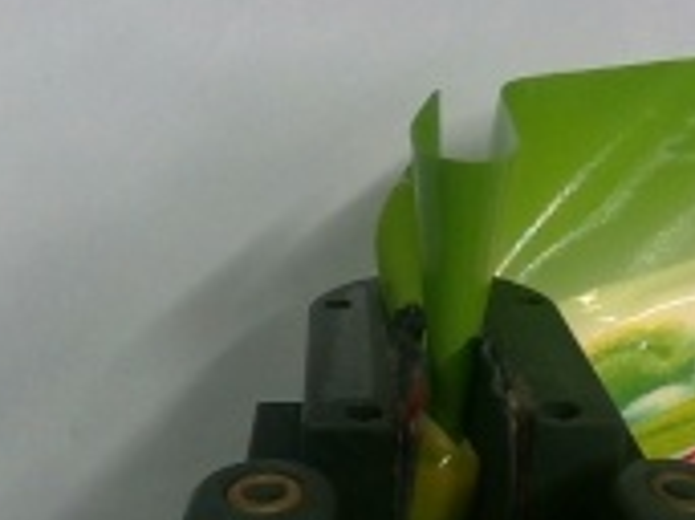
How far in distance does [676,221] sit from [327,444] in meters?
0.06

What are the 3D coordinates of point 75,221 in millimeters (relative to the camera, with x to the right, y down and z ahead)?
(-41, -6, 132)

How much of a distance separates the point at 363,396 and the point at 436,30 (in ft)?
0.30

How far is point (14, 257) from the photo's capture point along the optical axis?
0.423 feet

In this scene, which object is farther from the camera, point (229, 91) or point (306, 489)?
point (229, 91)

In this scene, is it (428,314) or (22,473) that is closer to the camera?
(428,314)

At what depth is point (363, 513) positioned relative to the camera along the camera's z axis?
7.6 centimetres

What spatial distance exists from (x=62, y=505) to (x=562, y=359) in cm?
6.8

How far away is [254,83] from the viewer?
0.15 metres

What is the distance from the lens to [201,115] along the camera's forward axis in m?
0.14

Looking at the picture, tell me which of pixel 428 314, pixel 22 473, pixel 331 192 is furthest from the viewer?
pixel 331 192

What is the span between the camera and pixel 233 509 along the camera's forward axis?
0.223 feet

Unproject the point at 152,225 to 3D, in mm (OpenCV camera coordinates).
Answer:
(-29, -5, 133)

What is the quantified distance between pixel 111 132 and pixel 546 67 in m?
0.07

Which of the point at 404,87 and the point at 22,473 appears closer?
the point at 22,473

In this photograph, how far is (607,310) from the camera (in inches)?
4.13

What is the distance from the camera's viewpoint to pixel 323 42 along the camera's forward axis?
15.1 cm

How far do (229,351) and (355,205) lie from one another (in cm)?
3.1

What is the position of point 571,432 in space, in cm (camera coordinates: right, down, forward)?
(1.9, 1.5, 7.6)

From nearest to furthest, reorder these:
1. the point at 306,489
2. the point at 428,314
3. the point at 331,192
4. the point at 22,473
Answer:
1. the point at 306,489
2. the point at 428,314
3. the point at 22,473
4. the point at 331,192

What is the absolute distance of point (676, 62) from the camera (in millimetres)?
118

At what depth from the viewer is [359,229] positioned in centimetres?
13.6
